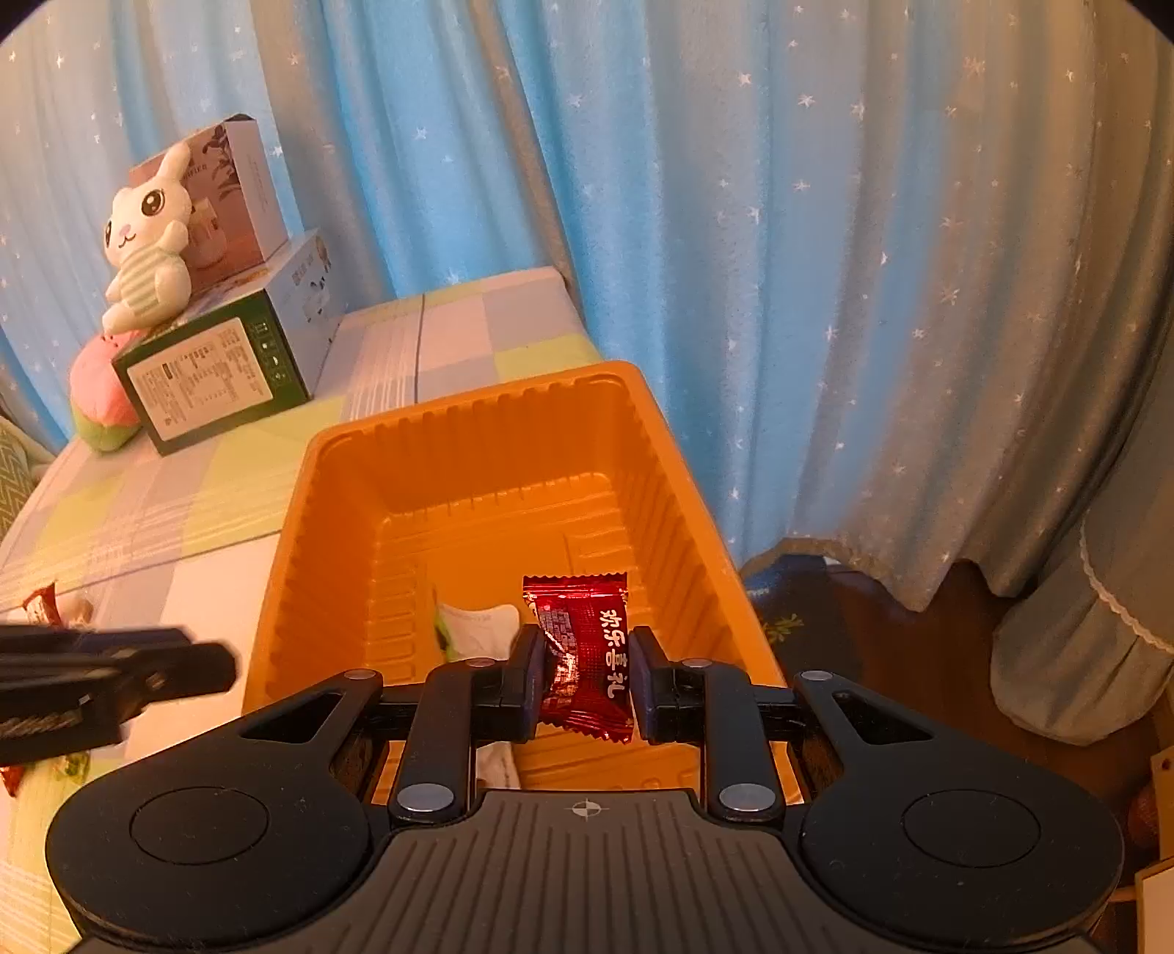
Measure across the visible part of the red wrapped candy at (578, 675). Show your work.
Actual size: about 4.2 cm
Edge pixels: (575, 577), (581, 732)
Size in the image = sqrt((581 - 575)^2 + (732 - 577)^2) = 155 px
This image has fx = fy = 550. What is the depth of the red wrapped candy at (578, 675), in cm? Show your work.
Distance from the camera = focal length * actual size / size in the image = 550 * 4.2 / 155 = 14.9 cm
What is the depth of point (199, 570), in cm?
34.4
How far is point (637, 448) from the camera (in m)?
0.301
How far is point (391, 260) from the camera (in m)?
0.699
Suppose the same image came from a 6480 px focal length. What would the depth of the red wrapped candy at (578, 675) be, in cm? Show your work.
Distance from the camera = focal length * actual size / size in the image = 6480 * 4.2 / 155 = 175.6 cm
